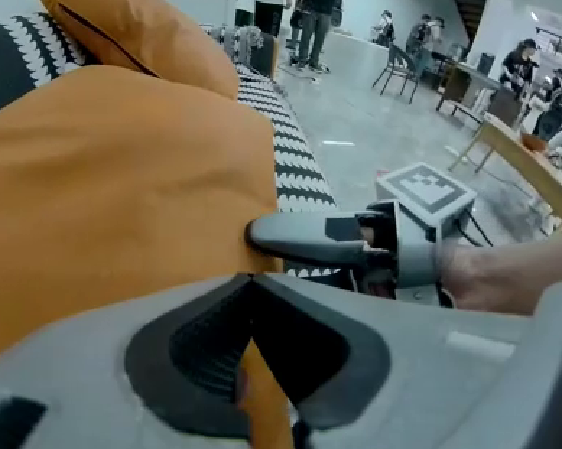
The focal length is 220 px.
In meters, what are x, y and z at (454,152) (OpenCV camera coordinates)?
(1.550, -0.543, 1.614)

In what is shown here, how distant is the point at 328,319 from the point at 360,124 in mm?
1793

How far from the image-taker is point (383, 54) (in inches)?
88.31

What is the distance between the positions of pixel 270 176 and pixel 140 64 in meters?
0.358

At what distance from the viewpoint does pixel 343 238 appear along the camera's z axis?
6.03 inches

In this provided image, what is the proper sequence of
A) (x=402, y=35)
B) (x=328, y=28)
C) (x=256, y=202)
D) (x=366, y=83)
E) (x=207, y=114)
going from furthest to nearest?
(x=402, y=35)
(x=366, y=83)
(x=328, y=28)
(x=207, y=114)
(x=256, y=202)

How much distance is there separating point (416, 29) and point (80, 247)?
21.191 ft

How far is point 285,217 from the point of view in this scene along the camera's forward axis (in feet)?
0.554

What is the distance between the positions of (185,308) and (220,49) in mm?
687

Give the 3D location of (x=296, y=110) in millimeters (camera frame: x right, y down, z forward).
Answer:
(139, -855, 1495)

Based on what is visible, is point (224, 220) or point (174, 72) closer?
point (224, 220)

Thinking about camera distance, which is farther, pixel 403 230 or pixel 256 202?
pixel 256 202

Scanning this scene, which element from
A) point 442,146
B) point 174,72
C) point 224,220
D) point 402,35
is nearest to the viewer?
point 224,220

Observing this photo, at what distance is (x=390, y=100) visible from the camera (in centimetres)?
226.3

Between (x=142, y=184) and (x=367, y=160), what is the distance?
1.294 meters

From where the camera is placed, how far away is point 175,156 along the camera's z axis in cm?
18.1

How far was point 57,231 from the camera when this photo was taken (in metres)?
0.102

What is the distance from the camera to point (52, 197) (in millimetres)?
109

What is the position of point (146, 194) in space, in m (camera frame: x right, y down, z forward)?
(-0.105, -0.020, 0.151)

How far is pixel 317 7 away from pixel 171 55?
2.808 meters

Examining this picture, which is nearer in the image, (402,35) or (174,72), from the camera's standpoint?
(174,72)

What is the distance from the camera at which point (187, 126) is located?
207 millimetres

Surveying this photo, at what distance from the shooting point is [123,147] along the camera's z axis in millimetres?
160
